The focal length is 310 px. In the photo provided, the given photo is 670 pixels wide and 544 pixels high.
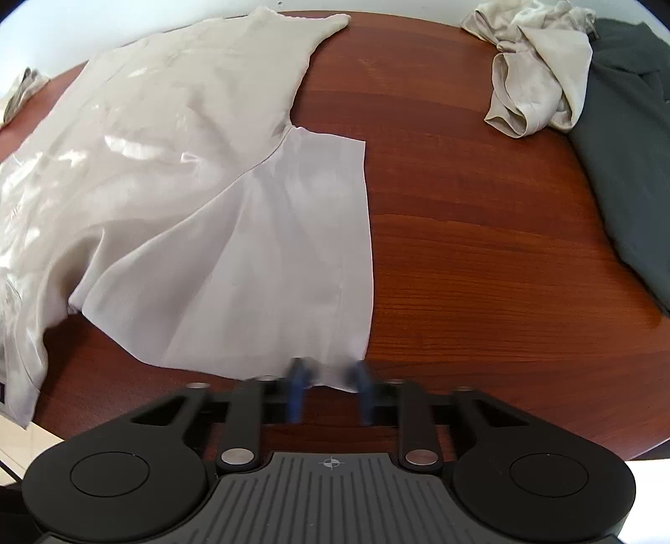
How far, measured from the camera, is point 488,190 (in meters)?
0.23

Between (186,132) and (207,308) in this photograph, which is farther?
(186,132)

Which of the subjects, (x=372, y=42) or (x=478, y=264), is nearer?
(x=478, y=264)

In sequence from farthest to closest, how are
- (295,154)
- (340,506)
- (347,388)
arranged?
1. (295,154)
2. (347,388)
3. (340,506)

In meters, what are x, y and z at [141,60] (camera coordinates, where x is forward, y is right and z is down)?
(0.359, -0.334, -0.402)

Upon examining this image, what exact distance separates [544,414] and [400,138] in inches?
9.97

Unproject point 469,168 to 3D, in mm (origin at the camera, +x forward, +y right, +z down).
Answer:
(241, 122, -106)

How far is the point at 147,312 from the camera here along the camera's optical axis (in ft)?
0.57

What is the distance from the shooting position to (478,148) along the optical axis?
0.25 meters

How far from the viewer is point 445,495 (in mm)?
44

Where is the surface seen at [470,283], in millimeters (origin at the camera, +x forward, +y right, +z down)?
(198, 95, -3)

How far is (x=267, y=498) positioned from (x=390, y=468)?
0.080 ft

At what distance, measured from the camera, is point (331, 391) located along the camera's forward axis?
170mm

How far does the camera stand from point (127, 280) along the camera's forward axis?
0.17 metres

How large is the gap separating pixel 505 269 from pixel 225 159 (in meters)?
0.23

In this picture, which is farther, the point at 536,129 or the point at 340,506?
the point at 536,129

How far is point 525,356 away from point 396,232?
126 mm

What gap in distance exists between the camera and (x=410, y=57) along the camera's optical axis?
1.071ft

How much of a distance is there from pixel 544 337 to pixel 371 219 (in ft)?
0.50

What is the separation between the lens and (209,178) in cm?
22.1

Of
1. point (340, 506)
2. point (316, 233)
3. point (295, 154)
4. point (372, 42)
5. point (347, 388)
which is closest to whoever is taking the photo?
point (340, 506)

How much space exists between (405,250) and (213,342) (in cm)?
13.7

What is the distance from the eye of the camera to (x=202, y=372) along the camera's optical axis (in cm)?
16.9
